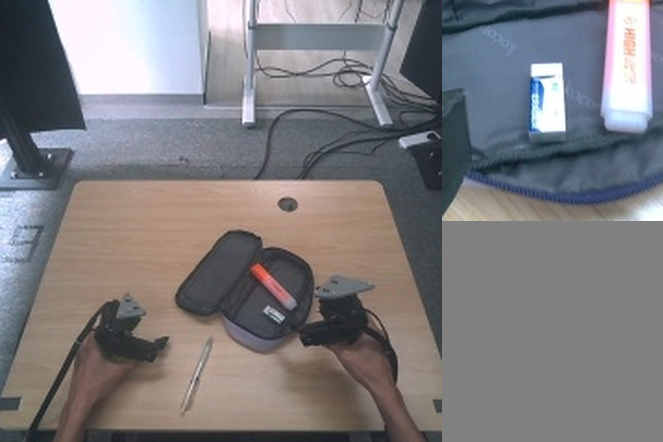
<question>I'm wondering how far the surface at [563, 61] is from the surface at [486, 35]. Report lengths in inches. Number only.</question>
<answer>2.0</answer>
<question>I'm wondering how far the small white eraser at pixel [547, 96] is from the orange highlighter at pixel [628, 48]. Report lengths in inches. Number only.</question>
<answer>2.0</answer>
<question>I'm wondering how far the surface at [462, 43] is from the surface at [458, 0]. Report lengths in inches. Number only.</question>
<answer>1.2</answer>
